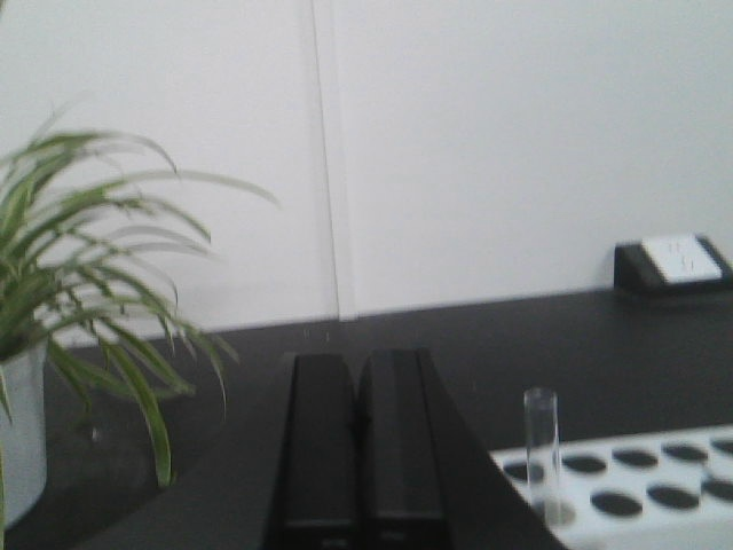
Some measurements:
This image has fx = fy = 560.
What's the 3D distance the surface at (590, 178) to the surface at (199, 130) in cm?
59.0
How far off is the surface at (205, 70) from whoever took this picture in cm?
78.0
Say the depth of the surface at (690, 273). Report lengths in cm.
84.7
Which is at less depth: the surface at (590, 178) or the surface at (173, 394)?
surface at (173, 394)
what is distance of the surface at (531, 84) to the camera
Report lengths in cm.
83.8
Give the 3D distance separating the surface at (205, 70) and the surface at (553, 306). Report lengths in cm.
60.4
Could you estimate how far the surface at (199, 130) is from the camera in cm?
79.6
